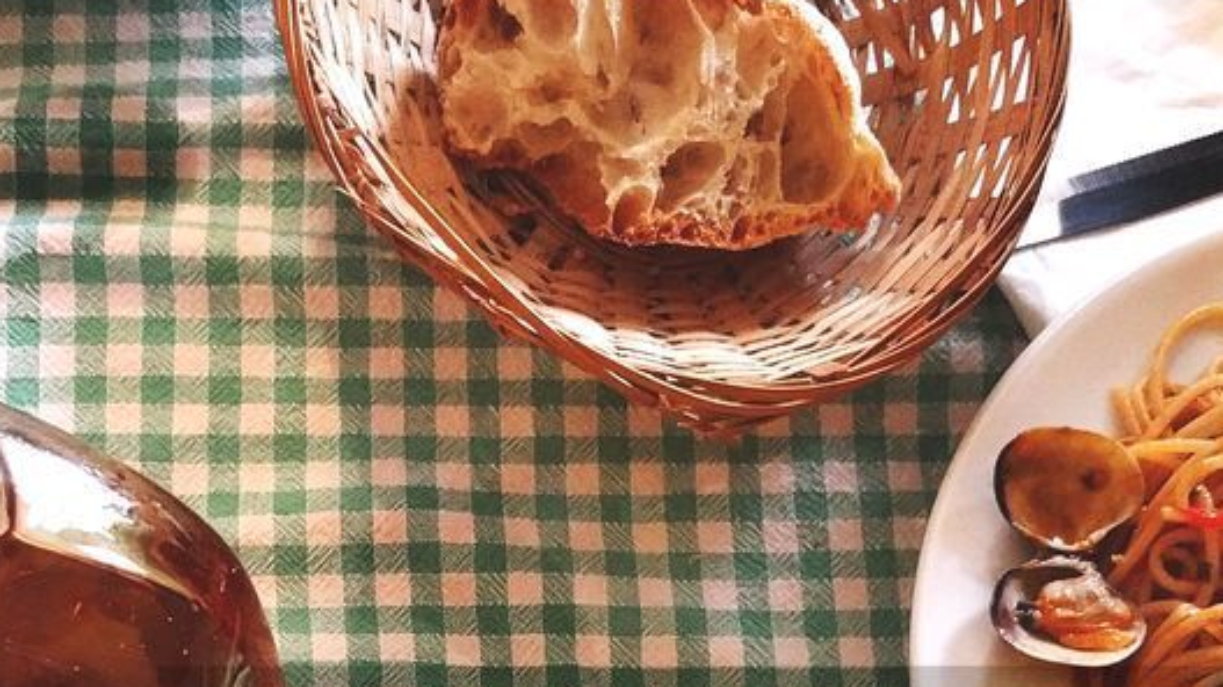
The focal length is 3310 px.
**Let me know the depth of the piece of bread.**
655 mm

